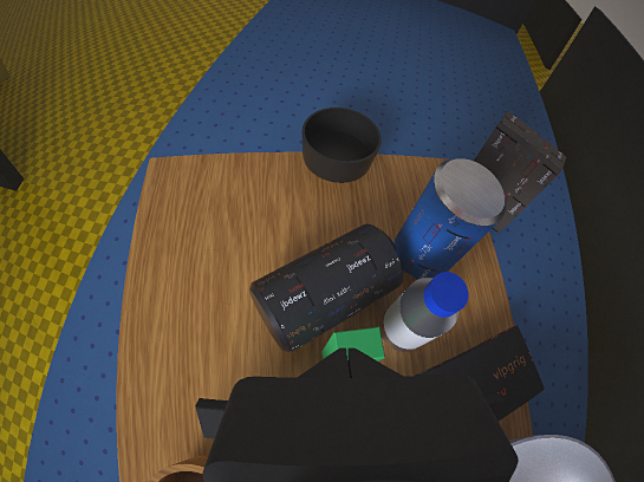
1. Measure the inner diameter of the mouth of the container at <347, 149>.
~0.084 metres
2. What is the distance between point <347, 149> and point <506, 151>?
~0.187 metres
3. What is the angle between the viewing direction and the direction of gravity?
~28 deg
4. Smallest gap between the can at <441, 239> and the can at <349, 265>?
~0.023 metres
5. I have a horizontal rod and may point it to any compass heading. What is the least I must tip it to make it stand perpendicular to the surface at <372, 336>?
~90 deg
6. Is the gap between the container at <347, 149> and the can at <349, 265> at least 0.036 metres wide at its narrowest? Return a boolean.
True
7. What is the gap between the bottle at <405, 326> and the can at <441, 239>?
~0.029 metres
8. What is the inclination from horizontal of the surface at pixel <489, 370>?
~0 deg
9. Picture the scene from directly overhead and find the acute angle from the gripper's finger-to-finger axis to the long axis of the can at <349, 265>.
~33 deg
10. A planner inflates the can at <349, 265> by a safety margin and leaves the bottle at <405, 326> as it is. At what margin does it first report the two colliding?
~0.008 metres
